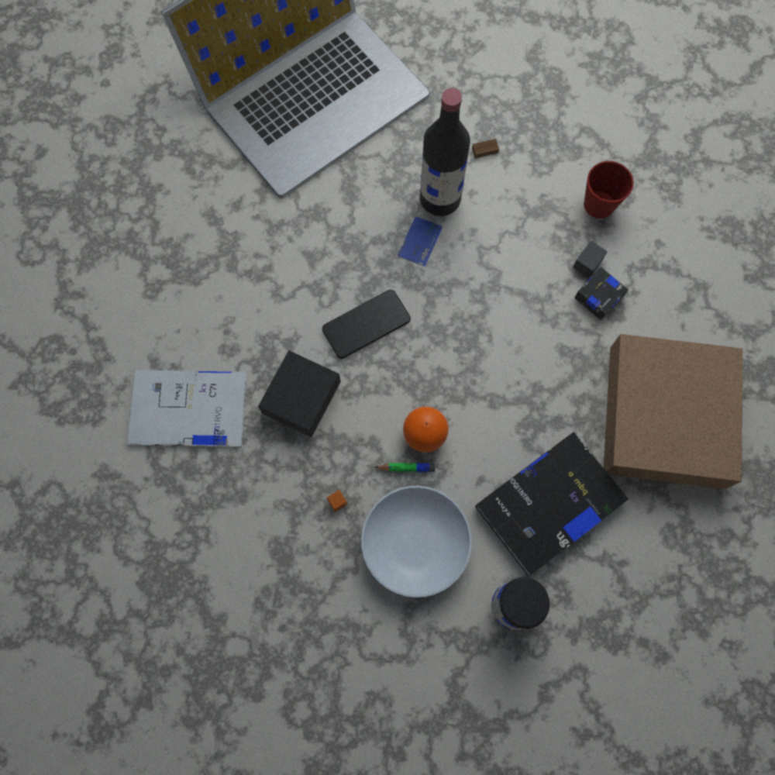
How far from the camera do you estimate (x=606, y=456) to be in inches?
54.86

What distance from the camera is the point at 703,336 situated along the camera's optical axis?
1.472 metres

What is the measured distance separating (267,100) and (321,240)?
30.3 centimetres

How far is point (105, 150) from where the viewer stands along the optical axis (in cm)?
158.0

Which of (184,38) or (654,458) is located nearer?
(654,458)

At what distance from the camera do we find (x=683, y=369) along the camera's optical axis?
54.37 inches

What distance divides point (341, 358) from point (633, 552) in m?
0.578

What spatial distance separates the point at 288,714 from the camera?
51.21 inches

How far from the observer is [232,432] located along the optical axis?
141.7 centimetres

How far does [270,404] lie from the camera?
1390 millimetres

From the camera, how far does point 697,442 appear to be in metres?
1.347

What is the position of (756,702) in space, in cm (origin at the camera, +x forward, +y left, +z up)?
(130.3, -56.5, -48.3)

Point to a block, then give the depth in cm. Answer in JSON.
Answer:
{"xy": [485, 148], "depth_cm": 156.2}

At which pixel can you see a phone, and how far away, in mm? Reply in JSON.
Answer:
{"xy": [366, 324], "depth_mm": 1472}

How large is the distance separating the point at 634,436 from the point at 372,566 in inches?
18.24

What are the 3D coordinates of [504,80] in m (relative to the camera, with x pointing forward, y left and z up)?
(1.620, -0.224, 0.586)

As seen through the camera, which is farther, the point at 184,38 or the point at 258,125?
the point at 258,125

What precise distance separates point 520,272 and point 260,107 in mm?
579

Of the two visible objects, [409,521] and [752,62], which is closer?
[409,521]
